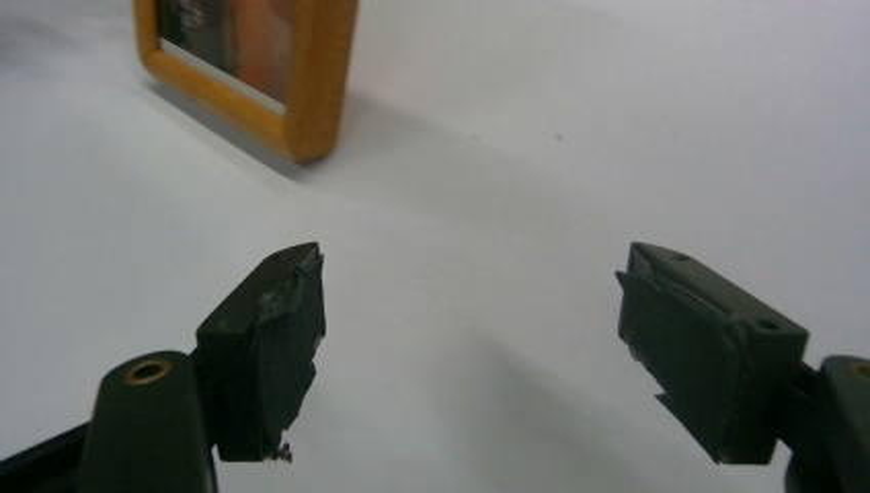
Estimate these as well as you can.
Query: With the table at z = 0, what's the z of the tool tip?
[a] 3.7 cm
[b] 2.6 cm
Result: [a] 3.7 cm
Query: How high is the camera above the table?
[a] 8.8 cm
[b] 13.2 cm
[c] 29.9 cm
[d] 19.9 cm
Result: [b] 13.2 cm
